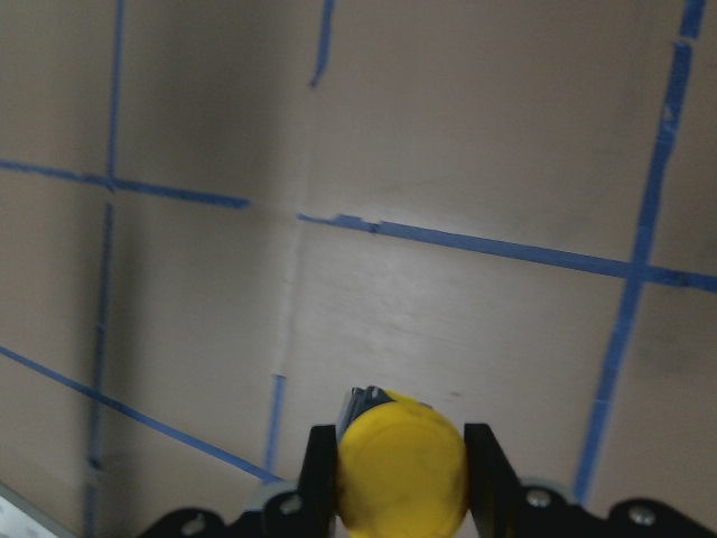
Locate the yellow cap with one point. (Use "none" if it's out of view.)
402,471

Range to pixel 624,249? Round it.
Approx. 32 cm.

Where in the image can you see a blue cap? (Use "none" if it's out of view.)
none

